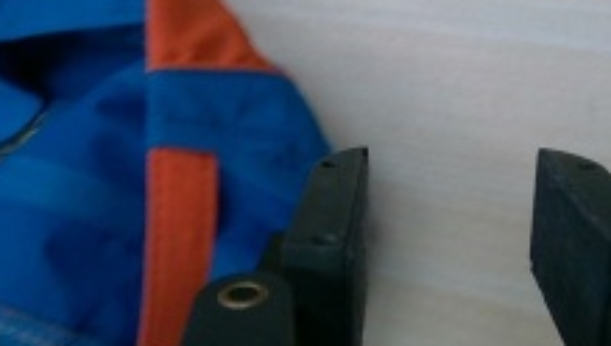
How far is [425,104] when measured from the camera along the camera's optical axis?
192 millimetres

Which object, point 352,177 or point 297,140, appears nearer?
point 352,177

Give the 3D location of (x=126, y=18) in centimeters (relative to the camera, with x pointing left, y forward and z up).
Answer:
(5.4, 19.7, 4.8)

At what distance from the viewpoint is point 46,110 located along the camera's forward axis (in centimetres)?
24.1

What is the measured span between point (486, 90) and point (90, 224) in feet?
0.407

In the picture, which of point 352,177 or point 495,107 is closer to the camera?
point 352,177

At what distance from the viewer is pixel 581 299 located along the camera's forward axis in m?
0.076

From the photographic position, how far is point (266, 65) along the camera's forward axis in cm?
16.3

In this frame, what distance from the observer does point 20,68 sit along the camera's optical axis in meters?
0.239

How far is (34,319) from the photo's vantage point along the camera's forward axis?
0.598ft

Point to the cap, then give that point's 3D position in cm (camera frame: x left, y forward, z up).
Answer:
[62, 188], at (6.8, 18.7, -0.4)

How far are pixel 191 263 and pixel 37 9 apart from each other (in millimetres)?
111

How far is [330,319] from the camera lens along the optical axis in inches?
3.00

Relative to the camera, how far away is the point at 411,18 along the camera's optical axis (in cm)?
20.1

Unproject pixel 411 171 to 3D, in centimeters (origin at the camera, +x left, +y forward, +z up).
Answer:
(-3.4, 18.9, 0.0)

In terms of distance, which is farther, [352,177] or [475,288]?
[475,288]

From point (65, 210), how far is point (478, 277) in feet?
0.394
